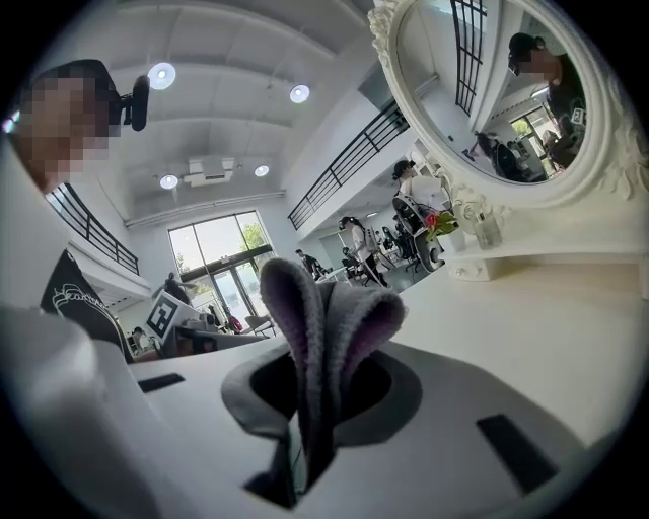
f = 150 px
**Question:** In the actual world, pixel <244, 290> is how far from pixel <338, 136> (m)? Answer in JSON.
**Answer:** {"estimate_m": 5.69}

**Question:** what depth is pixel <266, 134> at
In m, please. Answer in JSON.
**Answer:** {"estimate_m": 3.86}

**Question:** Seen from the camera, which is farther off, pixel <246, 195> or pixel <338, 136>? Answer in JSON.
**Answer:** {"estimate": "pixel <246, 195>"}

**Question:** What is the distance between the camera and pixel <273, 247> (m)? Answer in JSON.
**Answer:** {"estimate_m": 5.51}

**Question:** Estimate how far from the lens pixel <257, 198> is. In m, please. Answer in JSON.
**Answer:** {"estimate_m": 5.44}

